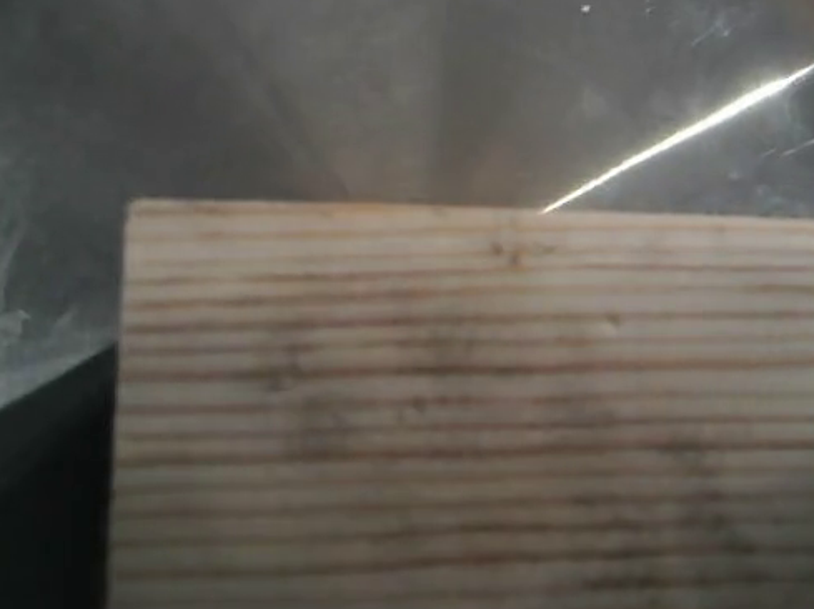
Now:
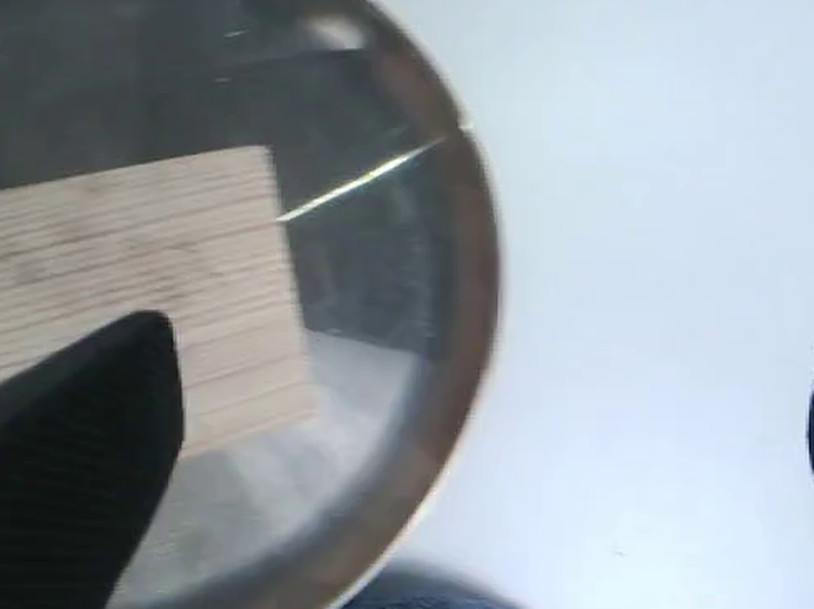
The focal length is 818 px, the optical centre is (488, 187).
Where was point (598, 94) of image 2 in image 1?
out of view
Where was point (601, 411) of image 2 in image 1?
out of view
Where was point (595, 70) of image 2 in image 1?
out of view
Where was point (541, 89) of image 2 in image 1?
out of view
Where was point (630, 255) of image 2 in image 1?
out of view
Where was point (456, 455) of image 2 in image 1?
out of view
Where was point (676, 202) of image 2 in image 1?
out of view
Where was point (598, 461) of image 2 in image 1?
out of view
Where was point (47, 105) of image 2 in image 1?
out of view
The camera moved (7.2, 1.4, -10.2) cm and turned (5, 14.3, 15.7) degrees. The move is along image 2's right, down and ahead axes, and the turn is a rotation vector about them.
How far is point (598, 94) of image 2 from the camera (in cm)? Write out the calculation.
Match in image 1: out of view, so can't triangulate
Estimated depth ~ 35.7 cm
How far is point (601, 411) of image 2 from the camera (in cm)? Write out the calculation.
Match in image 1: out of view, so can't triangulate
Estimated depth ~ 34.5 cm
